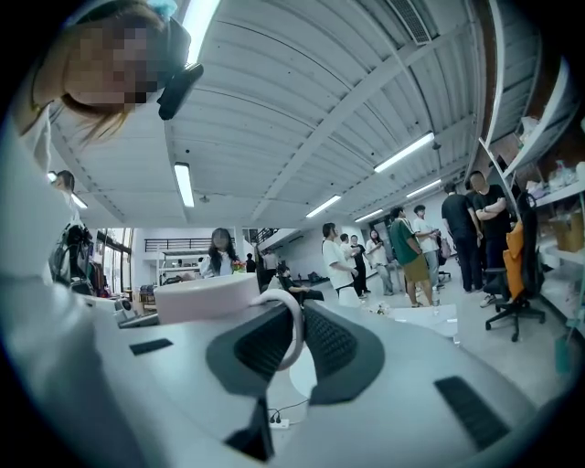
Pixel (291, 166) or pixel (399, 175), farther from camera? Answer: Pixel (399, 175)
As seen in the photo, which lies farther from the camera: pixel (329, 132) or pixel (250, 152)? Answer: Pixel (250, 152)
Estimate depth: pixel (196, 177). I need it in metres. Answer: 2.19 metres
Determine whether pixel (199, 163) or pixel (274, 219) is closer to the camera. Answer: Pixel (199, 163)
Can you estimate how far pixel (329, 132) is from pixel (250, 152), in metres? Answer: 1.25 metres
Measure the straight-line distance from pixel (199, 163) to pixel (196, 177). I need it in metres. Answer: 0.41 metres
